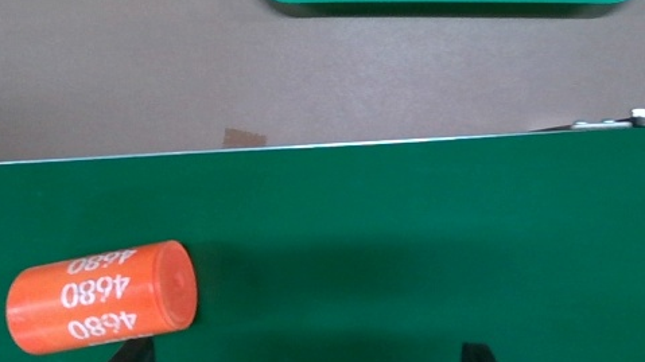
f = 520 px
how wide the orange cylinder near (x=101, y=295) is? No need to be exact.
I'd put it at 4 centimeters.

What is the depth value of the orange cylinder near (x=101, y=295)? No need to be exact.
That's 25 centimeters.

